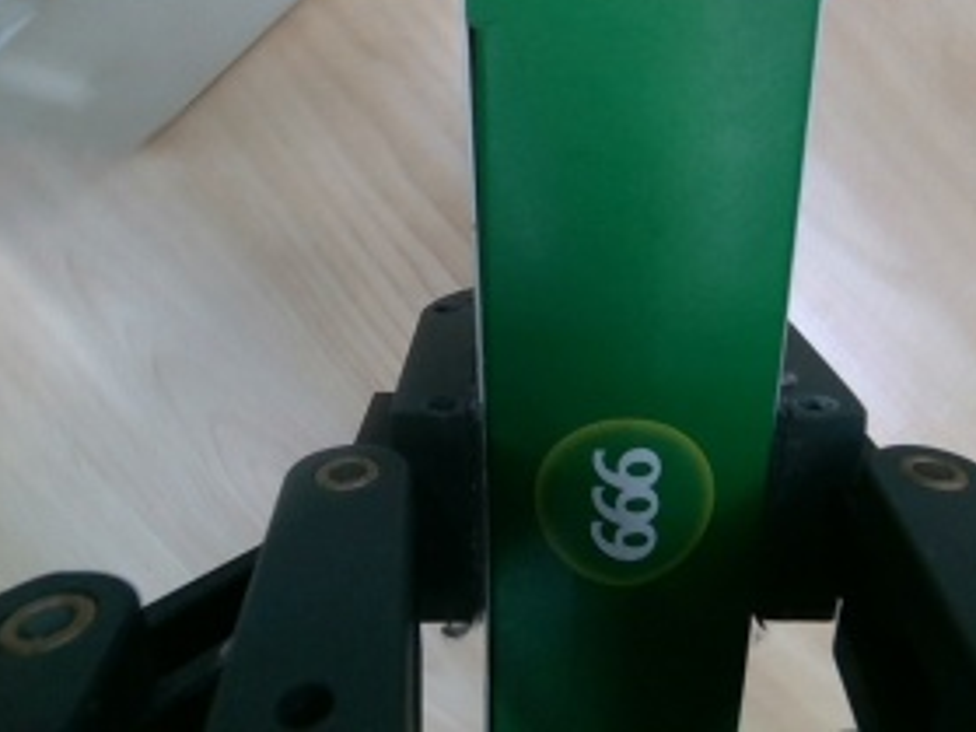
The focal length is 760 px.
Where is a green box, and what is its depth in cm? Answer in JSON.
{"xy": [641, 36], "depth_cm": 6.6}
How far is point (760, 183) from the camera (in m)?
0.070
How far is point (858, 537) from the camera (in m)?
0.074
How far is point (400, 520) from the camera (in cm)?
6.6
